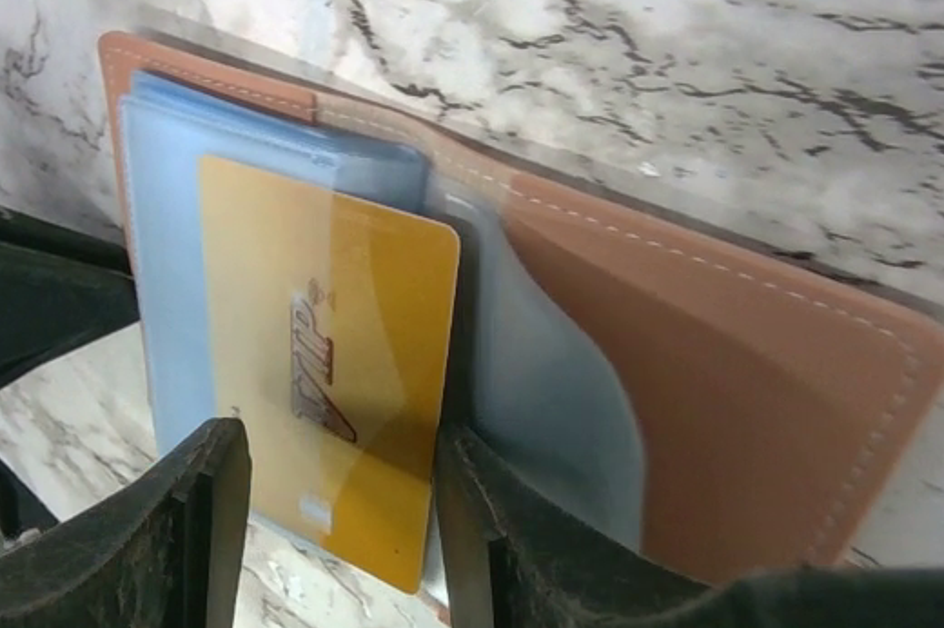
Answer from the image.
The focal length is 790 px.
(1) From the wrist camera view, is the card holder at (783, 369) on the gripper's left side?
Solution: No
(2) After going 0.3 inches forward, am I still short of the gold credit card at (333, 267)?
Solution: Yes
